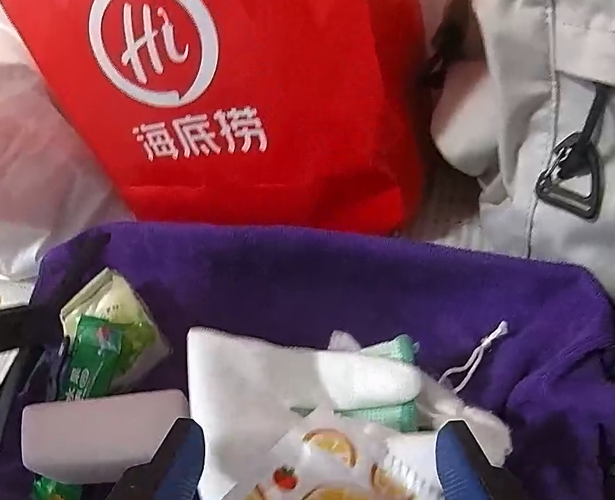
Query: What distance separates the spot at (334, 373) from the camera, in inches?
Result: Approximately 5.9 inches.
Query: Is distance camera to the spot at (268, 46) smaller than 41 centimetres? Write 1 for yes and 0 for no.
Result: 1
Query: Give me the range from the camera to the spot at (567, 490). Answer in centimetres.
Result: Looks like 11.7 centimetres.
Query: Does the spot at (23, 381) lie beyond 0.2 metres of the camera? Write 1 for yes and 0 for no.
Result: 1
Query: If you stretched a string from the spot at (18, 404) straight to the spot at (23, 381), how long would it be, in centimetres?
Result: Around 1.7 centimetres, point to point.
